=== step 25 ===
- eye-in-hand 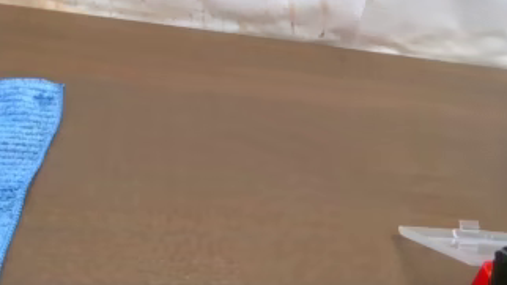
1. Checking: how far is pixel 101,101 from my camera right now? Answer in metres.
0.441 metres
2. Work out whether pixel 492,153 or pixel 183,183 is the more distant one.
pixel 492,153
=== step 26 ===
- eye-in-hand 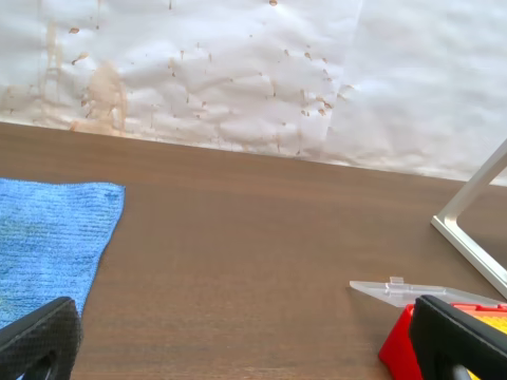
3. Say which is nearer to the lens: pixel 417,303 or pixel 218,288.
pixel 417,303
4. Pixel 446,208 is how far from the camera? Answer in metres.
0.526 metres
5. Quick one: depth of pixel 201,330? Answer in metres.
0.287 metres
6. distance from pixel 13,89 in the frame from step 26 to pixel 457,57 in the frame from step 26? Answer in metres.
0.755 metres
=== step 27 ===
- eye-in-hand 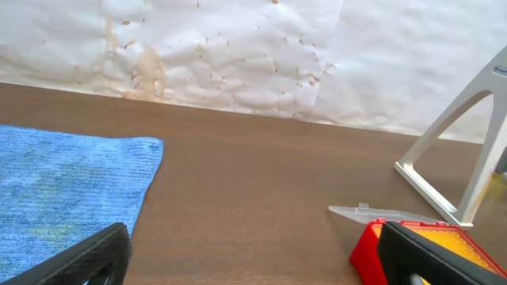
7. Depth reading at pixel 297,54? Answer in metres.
0.582 metres
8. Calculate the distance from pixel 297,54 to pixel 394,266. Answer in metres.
0.561 metres
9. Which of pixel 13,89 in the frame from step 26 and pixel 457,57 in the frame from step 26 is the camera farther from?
pixel 457,57 in the frame from step 26
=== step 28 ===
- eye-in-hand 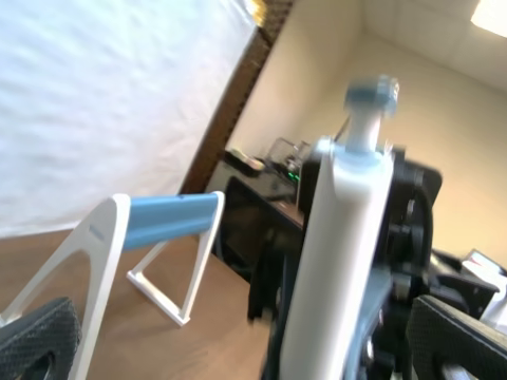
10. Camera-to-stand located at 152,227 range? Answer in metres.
0.486 metres
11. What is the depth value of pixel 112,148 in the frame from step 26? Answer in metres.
0.542 metres
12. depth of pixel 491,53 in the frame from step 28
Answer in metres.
3.146 metres
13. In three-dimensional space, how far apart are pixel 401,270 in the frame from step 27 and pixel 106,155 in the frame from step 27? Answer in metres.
0.408 metres
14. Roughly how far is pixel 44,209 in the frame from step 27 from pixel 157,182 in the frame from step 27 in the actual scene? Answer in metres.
0.127 metres
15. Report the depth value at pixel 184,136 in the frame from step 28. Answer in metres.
1.013 metres
